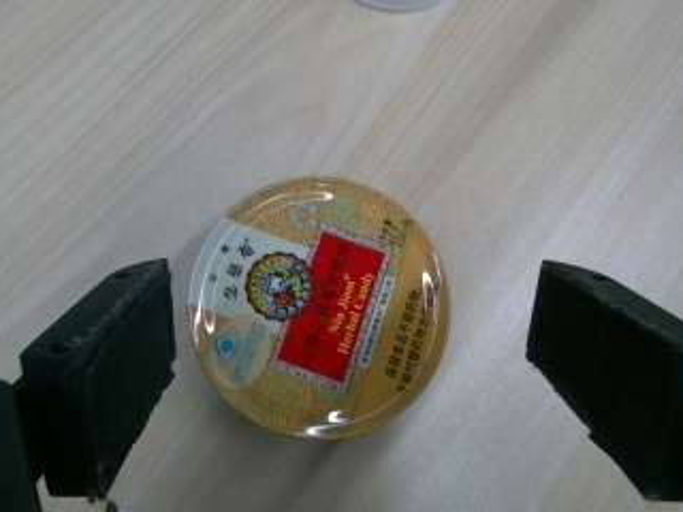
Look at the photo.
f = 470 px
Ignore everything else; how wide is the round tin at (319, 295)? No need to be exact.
69 millimetres

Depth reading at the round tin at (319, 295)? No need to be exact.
123 millimetres

